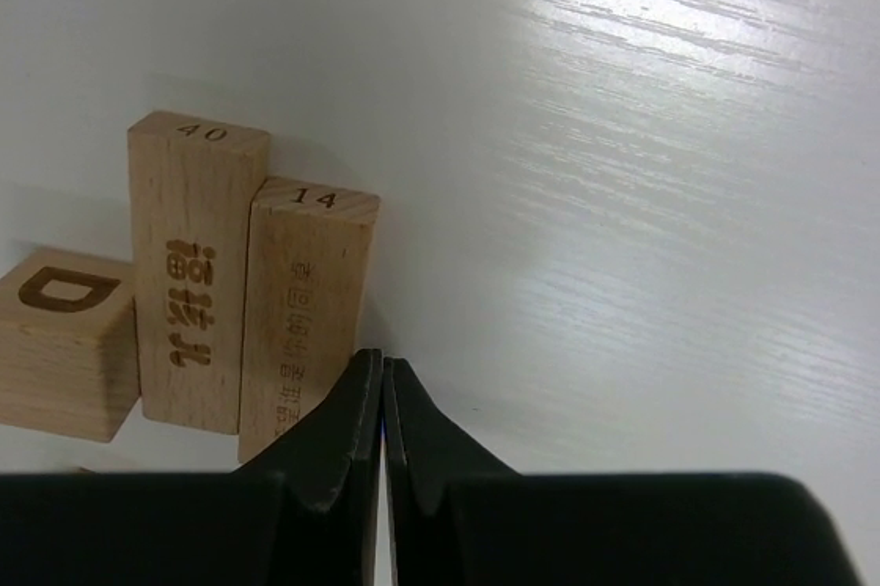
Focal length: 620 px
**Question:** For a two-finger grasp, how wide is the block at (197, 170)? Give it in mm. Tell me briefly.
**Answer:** I'd estimate 24mm.

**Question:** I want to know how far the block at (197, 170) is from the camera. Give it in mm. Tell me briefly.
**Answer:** 117mm, roughly.

